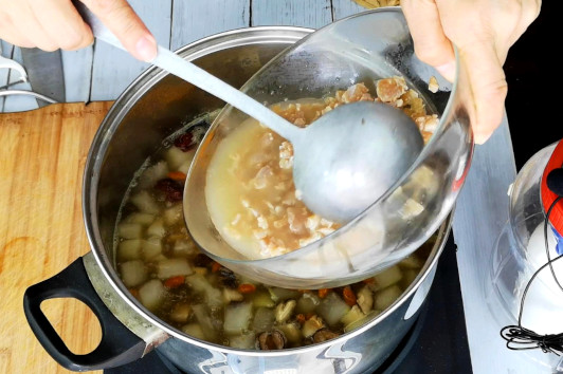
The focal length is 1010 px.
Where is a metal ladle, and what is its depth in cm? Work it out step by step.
Pixel: (320, 146)
Endpoints: (78, 10), (402, 174)
Size in pixels = √((402 − 78)² + (174 − 10)²) = 363 px
Real size ≈ 23.1 cm
Depth = focal length × real size / size in pixels = 1010 × 23.1 / 363 = 64.3 cm
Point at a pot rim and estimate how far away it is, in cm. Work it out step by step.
Pixel: (102, 150)
Endpoints: (124, 93), (346, 340)
Size in pixels = √((346 − 124)² + (340 − 93)²) = 332 px
Real size ≈ 24.9 cm
Depth = focal length × real size / size in pixels = 1010 × 24.9 / 332 = 75.8 cm
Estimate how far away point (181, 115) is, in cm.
83.2
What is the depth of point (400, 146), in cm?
63.1
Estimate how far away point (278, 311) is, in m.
0.719
